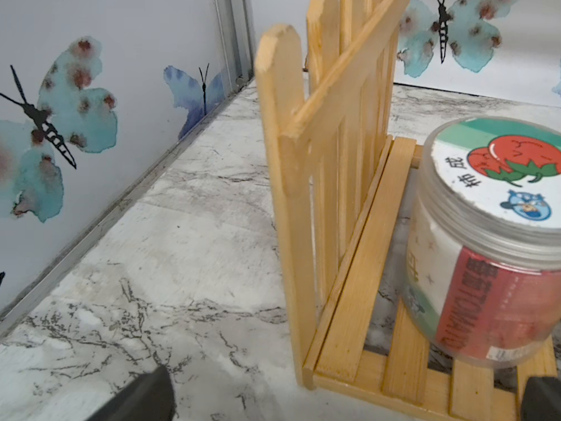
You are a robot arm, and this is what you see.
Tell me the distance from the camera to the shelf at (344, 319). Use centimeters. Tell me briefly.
Depth: 20.8 cm.
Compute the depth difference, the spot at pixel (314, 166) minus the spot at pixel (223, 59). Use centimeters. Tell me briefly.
Approximately -39.1 cm.
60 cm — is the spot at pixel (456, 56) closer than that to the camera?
yes
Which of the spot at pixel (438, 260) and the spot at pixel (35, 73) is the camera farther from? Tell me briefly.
It would be the spot at pixel (35, 73).
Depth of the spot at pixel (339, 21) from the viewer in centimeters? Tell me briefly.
I'd estimate 14.2 cm.
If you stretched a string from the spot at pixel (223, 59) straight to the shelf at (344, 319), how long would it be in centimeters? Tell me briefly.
42.1 cm or so.
